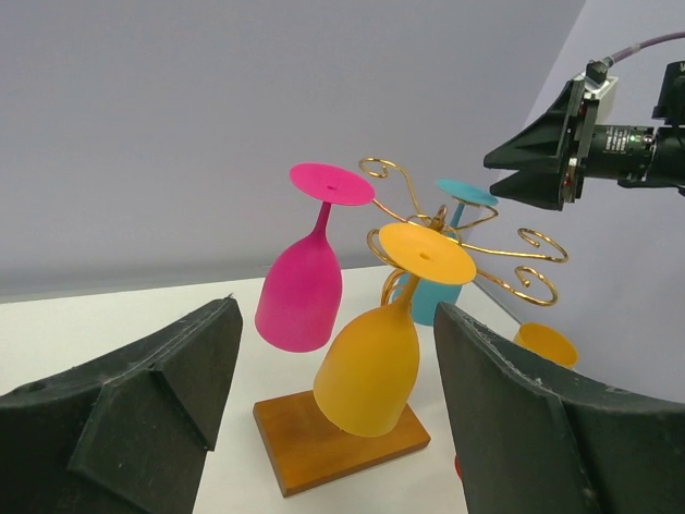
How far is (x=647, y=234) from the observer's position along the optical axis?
754 millimetres

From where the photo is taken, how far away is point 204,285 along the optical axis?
74.3cm

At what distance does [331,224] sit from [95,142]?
0.436 metres

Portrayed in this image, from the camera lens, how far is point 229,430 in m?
0.526

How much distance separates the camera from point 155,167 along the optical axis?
2.065ft

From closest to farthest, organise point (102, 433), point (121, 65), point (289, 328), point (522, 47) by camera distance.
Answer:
point (102, 433)
point (289, 328)
point (121, 65)
point (522, 47)

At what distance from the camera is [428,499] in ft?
1.696

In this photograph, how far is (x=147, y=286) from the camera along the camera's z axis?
723mm

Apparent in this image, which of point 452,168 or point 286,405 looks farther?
point 452,168

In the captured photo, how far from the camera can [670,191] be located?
0.721 m

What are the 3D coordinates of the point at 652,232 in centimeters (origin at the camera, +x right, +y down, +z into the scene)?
(55.6, -4.4, 74.6)

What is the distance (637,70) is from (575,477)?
0.933 meters

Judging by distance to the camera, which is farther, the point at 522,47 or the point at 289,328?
the point at 522,47

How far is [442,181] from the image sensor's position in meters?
0.506

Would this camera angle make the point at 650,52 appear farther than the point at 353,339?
Yes

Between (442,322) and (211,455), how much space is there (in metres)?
0.459

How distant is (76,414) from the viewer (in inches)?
2.46

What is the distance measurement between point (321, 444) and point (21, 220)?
50.6cm

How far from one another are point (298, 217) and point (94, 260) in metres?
0.349

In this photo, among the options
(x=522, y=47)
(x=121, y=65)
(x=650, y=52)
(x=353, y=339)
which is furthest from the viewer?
(x=522, y=47)

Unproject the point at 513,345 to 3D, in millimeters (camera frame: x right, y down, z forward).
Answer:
(40, 21, 99)

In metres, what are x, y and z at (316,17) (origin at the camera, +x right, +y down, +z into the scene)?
(-0.037, -0.344, 0.612)

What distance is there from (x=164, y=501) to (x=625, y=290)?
2.957 ft
